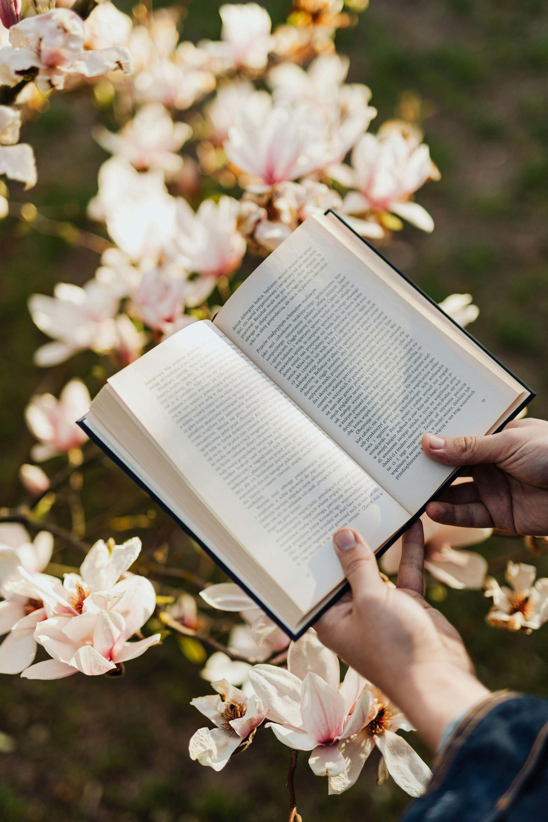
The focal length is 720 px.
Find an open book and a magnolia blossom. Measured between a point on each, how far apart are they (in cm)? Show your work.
Open book: at (303, 416), depth: about 54.4 cm
Magnolia blossom: at (335, 717), depth: about 46.5 cm
Gap across the image: about 19.5 cm
Depth gap = 54.4 - 46.5 = 7.9 cm
Straight-line distance = sqrt(gap across the image^2 + depth gap^2) = sqrt(19.5^2 + 7.9^2) = 21.0 cm
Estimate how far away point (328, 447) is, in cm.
53.5
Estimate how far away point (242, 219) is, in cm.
59.8
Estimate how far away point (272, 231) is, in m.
0.581
